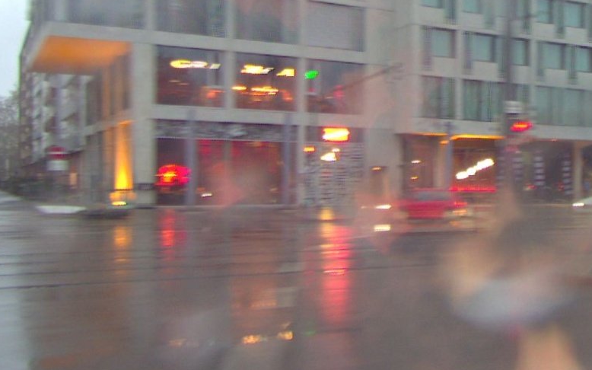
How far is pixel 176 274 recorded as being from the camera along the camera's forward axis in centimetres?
1089

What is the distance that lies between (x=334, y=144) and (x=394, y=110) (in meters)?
4.26

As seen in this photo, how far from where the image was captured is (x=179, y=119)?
40.6m

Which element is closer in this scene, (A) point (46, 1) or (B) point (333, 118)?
(A) point (46, 1)

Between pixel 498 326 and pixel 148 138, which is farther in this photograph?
pixel 148 138

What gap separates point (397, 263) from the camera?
12.0 meters

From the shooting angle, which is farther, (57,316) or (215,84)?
(215,84)

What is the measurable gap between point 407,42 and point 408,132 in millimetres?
5593

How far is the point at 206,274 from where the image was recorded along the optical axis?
427 inches

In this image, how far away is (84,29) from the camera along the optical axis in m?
38.4

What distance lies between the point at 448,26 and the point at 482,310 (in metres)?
32.4

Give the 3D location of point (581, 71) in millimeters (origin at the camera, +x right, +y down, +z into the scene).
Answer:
(19322, -7365, 48649)

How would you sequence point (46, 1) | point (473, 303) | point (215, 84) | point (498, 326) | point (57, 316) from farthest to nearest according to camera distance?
point (215, 84) → point (46, 1) → point (57, 316) → point (498, 326) → point (473, 303)

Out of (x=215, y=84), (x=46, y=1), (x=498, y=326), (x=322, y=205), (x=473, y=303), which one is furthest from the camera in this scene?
(x=322, y=205)

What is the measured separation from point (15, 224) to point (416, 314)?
24290 mm

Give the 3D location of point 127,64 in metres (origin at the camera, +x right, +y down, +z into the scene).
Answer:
(-9.46, -6.61, 44.16)

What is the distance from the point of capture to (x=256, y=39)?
41.9 m

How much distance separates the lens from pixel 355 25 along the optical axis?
145 feet

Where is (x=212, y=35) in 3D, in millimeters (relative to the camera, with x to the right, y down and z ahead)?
(-4340, -7705, 40972)

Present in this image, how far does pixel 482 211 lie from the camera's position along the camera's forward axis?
14941mm

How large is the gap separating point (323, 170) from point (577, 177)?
19371mm

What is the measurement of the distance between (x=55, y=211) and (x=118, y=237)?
3.26 m

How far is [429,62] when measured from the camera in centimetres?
4383
